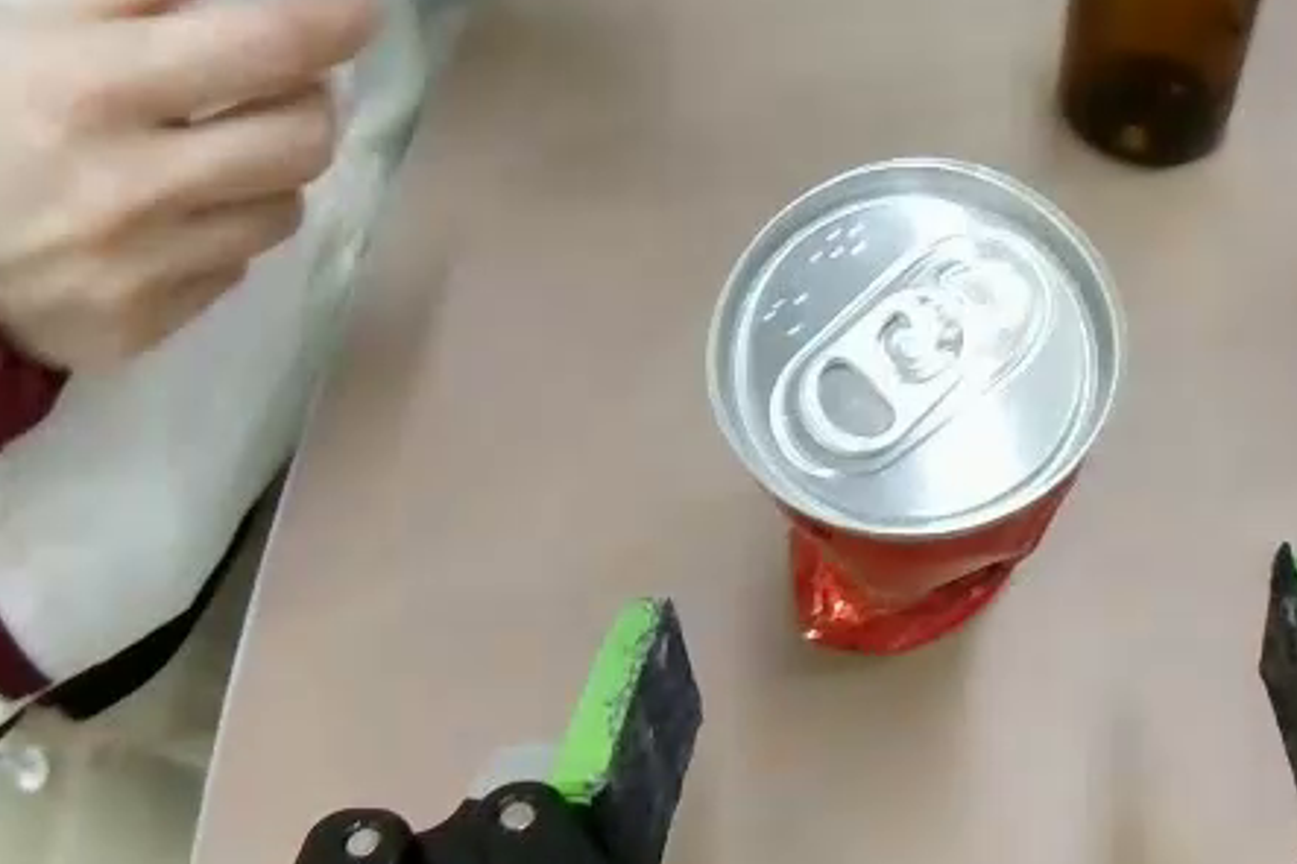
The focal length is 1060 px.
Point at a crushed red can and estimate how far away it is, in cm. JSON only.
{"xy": [914, 332], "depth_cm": 13.0}
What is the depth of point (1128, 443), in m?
0.250
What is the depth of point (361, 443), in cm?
27.7
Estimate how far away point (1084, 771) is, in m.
0.208
